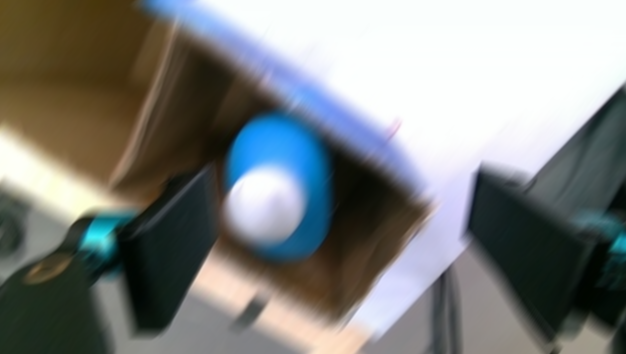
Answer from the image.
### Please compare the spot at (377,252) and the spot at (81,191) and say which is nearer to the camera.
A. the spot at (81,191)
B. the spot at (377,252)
B

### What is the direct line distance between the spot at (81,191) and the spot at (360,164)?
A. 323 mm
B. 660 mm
A

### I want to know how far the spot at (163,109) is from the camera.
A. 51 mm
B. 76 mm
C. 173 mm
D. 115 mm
C

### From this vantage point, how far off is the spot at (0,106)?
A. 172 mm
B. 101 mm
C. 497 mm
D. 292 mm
A

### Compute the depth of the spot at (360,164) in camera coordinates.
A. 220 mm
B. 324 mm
B

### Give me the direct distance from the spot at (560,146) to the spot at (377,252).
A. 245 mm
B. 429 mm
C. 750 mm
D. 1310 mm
A

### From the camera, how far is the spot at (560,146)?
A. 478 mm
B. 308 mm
B

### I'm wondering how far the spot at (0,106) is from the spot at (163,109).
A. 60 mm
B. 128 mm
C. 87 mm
C

